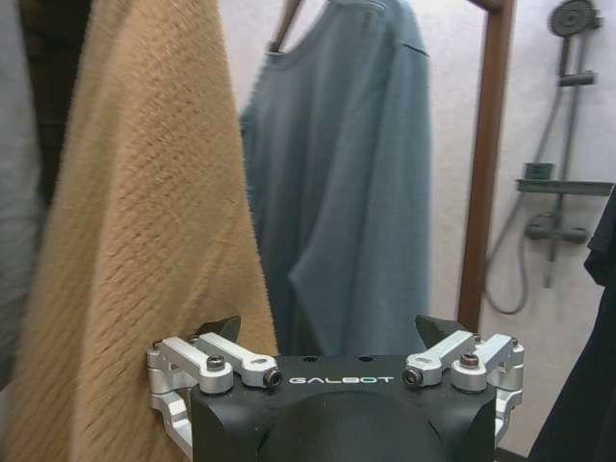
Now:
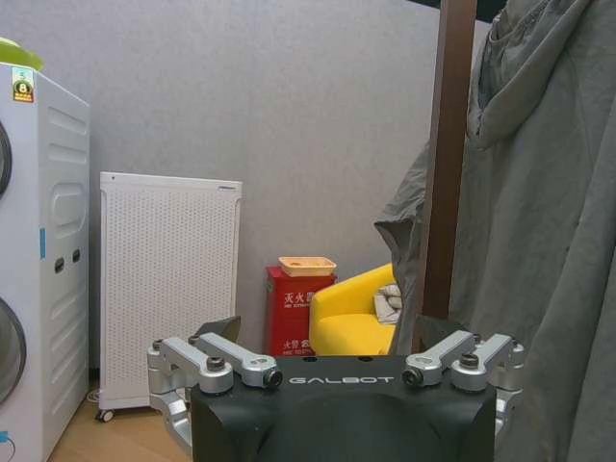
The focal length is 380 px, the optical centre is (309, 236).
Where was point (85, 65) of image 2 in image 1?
out of view
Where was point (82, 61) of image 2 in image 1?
out of view
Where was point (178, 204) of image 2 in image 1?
out of view
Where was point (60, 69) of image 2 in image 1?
out of view
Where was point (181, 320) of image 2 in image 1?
out of view
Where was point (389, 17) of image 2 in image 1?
out of view
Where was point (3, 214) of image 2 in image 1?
out of view
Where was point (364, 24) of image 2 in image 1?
out of view
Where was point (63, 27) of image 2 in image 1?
out of view
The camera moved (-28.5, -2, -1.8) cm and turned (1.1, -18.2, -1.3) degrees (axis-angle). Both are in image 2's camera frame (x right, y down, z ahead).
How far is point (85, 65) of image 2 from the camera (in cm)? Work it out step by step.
Match in image 1: out of view, so can't triangulate
Depth ≈ 146.2 cm
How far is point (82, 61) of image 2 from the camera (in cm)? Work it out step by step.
Match in image 1: out of view, so can't triangulate
Depth ≈ 145.7 cm
